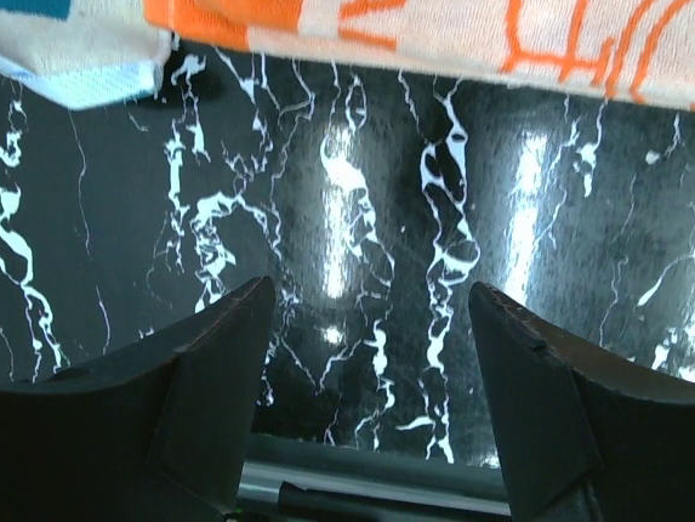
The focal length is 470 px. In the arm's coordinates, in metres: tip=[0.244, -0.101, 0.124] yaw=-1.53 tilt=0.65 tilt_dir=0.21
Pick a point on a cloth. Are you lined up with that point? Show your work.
Cloth: at (644, 21)
Going straight down, the gripper lands at: (400, 223)
Offset right in the picture ≈ 0.103 m
Offset up in the picture ≈ 0.097 m
Picture right, in the arm's axes = (cos(yaw), sin(yaw)) = (cos(-1.53), sin(-1.53)) = (0.041, -0.999)
Picture up, in the arm's axes = (-sin(yaw), cos(yaw)) = (0.999, 0.041)
Move = offset right × picture right + offset up × picture up = 0.103 × (0.041, -0.999) + 0.097 × (0.999, 0.041) = (0.101, -0.099) m
Goal = tip + move = (0.244, -0.101) + (0.101, -0.099) = (0.345, -0.200) m
Distance to move = √(0.101² + (-0.099)²) = 0.141 m
Lined up (within 0.02 m)? 0.141 ≥ 0.02, so no
